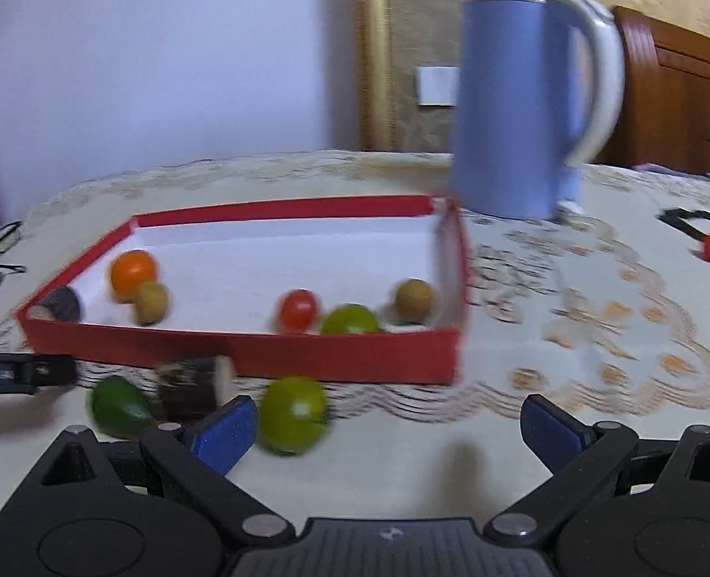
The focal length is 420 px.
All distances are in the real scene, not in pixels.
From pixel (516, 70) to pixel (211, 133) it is 83.5 cm.
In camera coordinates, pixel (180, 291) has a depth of 31.4 cm.
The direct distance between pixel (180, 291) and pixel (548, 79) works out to 36.9 cm.
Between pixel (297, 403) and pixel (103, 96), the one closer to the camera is pixel (297, 403).
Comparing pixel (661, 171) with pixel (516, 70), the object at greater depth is pixel (661, 171).
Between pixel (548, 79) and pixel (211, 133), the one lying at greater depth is pixel (211, 133).
